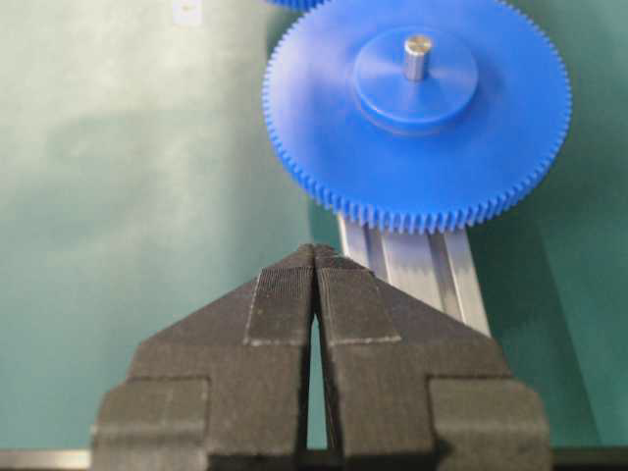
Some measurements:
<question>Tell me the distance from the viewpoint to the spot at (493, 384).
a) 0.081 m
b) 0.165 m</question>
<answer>a</answer>
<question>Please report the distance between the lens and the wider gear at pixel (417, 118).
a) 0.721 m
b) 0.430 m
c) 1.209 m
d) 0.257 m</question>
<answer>d</answer>
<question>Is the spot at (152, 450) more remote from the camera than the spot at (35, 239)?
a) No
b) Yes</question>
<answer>a</answer>
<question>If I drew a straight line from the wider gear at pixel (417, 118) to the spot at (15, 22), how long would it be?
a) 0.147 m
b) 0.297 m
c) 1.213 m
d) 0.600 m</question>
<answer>b</answer>
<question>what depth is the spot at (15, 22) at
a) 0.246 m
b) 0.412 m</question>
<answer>b</answer>
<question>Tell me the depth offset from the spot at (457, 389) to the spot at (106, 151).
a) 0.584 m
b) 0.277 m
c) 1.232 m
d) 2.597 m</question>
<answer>b</answer>
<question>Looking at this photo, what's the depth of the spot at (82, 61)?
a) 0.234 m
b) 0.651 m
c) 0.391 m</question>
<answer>c</answer>
